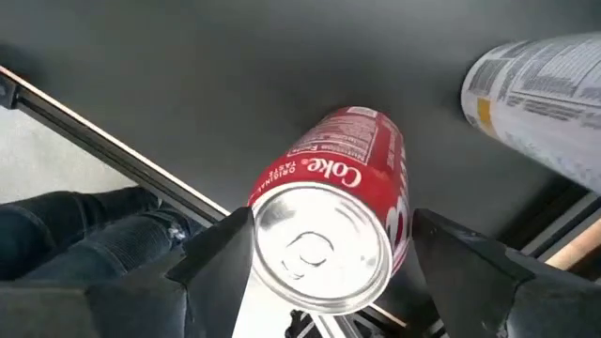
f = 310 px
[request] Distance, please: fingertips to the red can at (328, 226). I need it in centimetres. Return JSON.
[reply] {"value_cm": 0.9}
